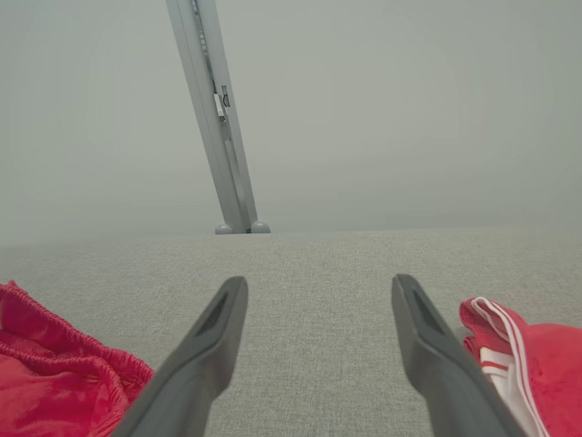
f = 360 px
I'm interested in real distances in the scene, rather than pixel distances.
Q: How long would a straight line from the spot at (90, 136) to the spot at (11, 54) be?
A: 6.9 inches
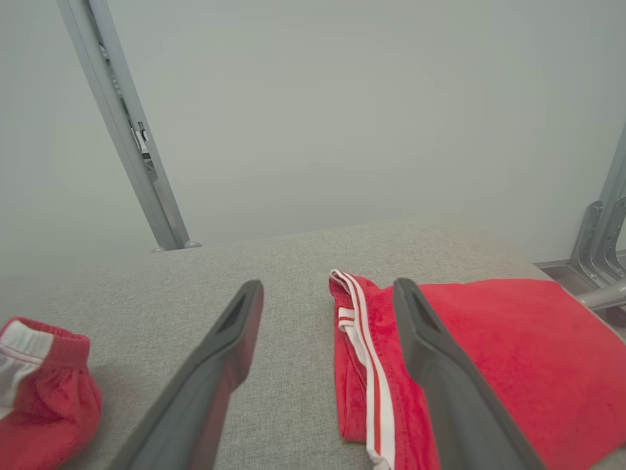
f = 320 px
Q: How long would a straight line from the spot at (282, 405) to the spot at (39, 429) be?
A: 5.3 inches
